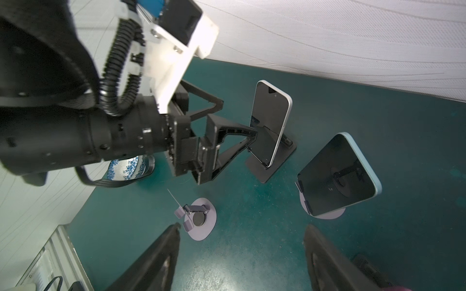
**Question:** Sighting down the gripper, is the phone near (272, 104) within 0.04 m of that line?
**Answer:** no

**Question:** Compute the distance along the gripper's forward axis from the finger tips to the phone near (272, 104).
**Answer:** 7.5 in

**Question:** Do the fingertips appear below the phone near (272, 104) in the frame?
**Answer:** yes

